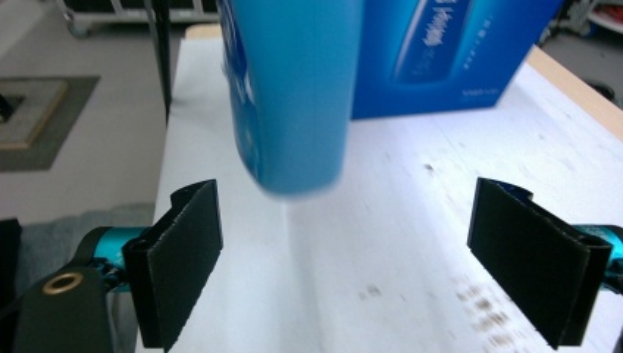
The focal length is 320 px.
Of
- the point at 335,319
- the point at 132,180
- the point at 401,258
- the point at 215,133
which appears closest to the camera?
the point at 335,319

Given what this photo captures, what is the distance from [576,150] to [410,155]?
19.2 cm

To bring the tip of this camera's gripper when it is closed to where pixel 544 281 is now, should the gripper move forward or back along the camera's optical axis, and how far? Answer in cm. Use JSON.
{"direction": "back", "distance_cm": 4.0}

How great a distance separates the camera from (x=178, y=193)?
8.9cm

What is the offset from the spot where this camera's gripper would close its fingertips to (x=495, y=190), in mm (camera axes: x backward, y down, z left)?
(24, -3, -43)

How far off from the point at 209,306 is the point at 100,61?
1.960 m

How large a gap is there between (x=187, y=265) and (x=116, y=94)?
5.737 ft

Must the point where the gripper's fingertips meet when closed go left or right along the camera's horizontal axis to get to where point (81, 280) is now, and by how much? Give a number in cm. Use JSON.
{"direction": "left", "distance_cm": 5.1}

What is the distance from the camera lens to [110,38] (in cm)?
187.0

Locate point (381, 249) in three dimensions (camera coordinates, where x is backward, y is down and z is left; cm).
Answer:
(-26.0, 5.9, -5.7)

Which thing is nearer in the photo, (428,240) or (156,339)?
(156,339)

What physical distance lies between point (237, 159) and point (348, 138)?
12.0 centimetres

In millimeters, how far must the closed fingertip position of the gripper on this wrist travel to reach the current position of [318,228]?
163

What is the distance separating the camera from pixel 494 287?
243 millimetres

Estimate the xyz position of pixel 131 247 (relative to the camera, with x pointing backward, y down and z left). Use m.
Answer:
(-0.064, 0.014, 0.036)

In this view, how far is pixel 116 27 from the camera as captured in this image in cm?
197.2

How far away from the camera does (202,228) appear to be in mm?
88

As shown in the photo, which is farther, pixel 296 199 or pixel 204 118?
pixel 204 118

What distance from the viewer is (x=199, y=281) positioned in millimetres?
84

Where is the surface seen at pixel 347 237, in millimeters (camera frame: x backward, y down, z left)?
(-266, 51, -30)

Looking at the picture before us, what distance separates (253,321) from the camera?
219 millimetres

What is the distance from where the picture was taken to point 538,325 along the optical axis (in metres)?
0.074

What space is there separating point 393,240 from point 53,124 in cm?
163.1

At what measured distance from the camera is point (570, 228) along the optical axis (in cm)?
6.9

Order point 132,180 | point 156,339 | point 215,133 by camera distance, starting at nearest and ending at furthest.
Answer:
point 156,339 → point 215,133 → point 132,180

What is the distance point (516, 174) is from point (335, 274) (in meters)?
0.219

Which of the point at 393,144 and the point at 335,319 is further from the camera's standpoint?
the point at 393,144
